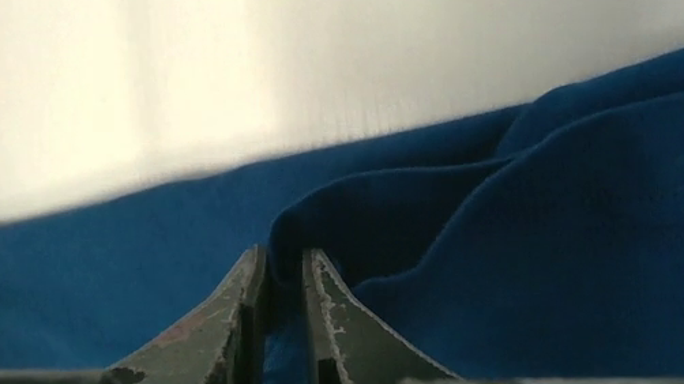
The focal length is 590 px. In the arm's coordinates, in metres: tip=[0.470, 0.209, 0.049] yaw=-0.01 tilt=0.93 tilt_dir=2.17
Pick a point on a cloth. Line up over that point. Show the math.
Cloth: at (619, 229)
Going straight down, the gripper lands at: (287, 259)
Gap right in the picture ≈ 0.072 m
Gap up in the picture ≈ 0.016 m
Picture right, in the arm's axes = (cos(yaw), sin(yaw)) = (cos(-0.01), sin(-0.01)) = (1.000, -0.010)
Picture up, in the arm's axes = (-sin(yaw), cos(yaw)) = (0.010, 1.000)
Move = gap right × picture right + gap up × picture up = 0.072 × (1.000, -0.010) + 0.016 × (0.010, 1.000) = (0.072, 0.015) m
New position = tip + move = (0.470, 0.209) + (0.072, 0.015) = (0.542, 0.224) m
Length of the move = √(0.072² + 0.015²) = 0.074 m
Already lined up (within 0.02 m)? 0.074 ≥ 0.02, so no
